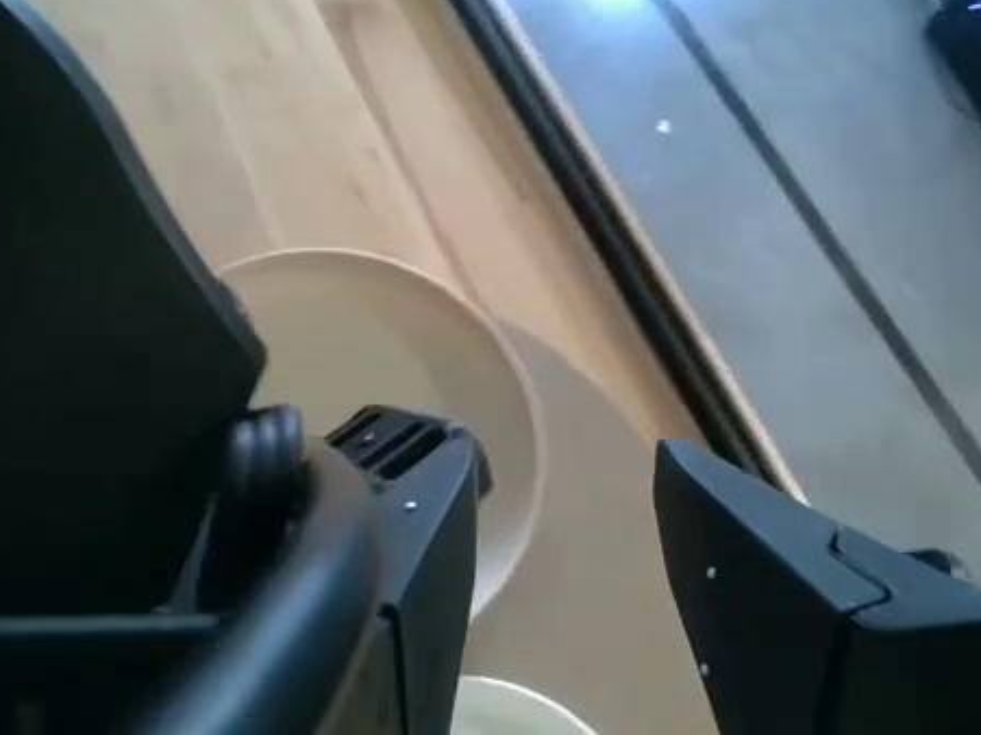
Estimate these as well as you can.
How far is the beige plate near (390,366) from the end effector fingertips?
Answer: ~26.6 centimeters
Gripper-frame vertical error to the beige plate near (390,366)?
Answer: 8.2 centimeters down
